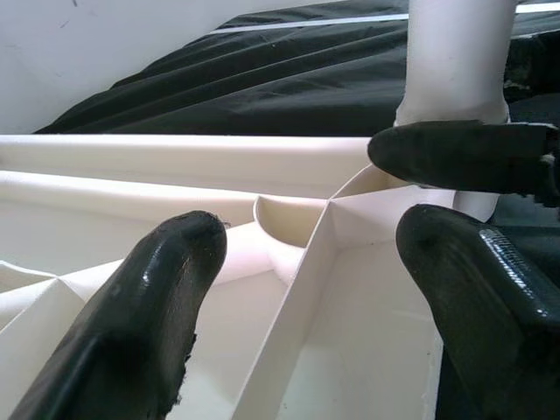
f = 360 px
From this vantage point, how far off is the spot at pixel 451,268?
74 millimeters

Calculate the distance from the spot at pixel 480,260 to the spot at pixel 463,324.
14 millimeters

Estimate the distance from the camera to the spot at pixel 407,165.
133 millimeters

